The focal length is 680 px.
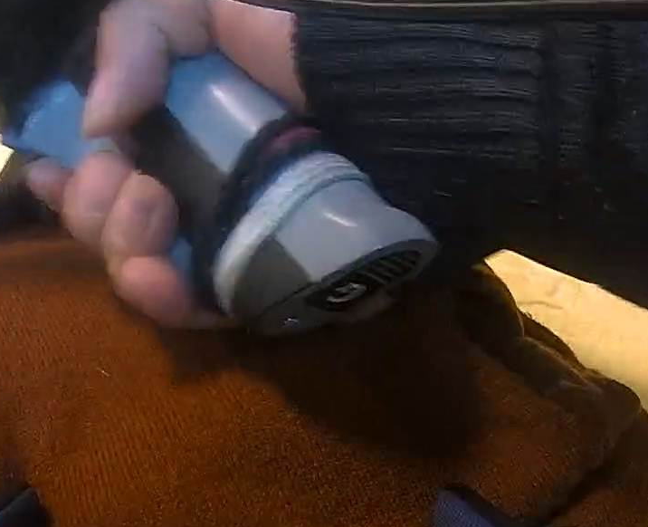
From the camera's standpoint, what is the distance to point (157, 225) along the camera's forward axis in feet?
0.51

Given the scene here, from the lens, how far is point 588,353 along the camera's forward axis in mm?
233

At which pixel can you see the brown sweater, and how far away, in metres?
(212, 441), 0.149 metres

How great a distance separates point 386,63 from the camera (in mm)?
138

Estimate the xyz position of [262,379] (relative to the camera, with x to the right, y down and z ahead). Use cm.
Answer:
(-1.5, 2.9, 16.6)

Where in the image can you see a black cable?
(520,6)

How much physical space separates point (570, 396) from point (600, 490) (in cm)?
2.7

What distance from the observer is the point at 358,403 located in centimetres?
16.5

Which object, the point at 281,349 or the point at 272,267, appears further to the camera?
the point at 281,349

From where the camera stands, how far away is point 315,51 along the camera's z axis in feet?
0.47

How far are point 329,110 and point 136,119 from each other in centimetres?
4.9

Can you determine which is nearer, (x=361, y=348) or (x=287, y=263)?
(x=287, y=263)

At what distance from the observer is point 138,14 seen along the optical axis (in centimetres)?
15.7

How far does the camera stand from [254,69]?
15.5 cm

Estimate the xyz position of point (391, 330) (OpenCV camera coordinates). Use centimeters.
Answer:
(1.8, 1.8, 18.2)

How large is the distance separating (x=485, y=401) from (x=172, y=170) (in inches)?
3.84

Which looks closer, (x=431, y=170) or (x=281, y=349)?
(x=431, y=170)

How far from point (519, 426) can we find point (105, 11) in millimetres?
152

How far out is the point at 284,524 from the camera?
0.14m
